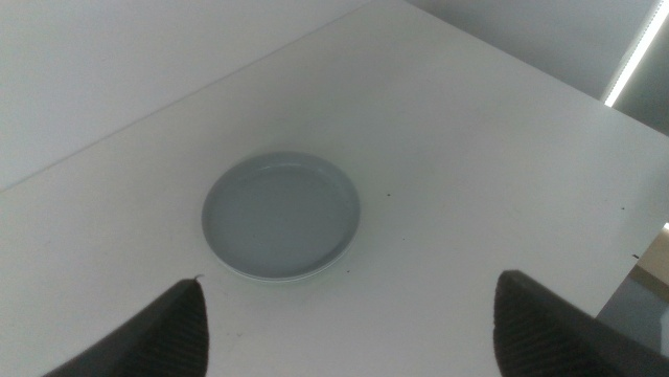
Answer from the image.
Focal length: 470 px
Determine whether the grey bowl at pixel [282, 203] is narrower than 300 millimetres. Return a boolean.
True
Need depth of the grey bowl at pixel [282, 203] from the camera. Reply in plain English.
In this image, the depth of the grey bowl at pixel [282, 203] is roughly 60.4 centimetres.
